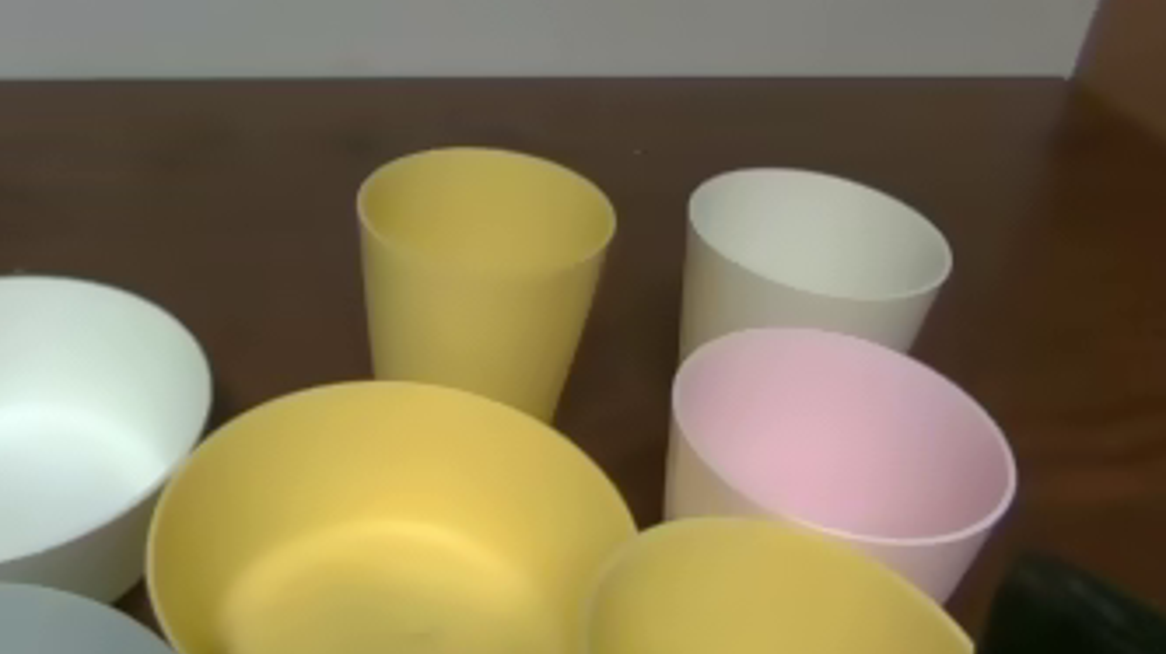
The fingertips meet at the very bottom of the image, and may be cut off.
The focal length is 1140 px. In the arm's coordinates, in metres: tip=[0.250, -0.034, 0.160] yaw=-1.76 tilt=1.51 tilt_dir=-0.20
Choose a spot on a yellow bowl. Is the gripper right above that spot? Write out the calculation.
Yellow bowl: at (376, 536)
Where the gripper would land: below the picture
Gap right in the picture ~ -0.010 m
Gap up in the picture ~ 0.181 m
Picture right, in the arm's axes = (cos(yaw), sin(yaw)) = (cos(-1.76), sin(-1.76)) = (-0.188, -0.982)
Picture up, in the arm's axes = (-sin(yaw), cos(yaw)) = (0.982, -0.188)
Move = gap right * picture right + gap up * picture up = -0.010 * (-0.188, -0.982) + 0.181 * (0.982, -0.188) = (0.180, -0.024) m
Goal = tip + move = (0.250, -0.034) + (0.180, -0.024) = (0.430, -0.058) m
Distance to move = sqrt(0.180**2 + (-0.024)**2) = 0.182 m
Lined up (within 0.02 m)? 0.182 >= 0.02, so no
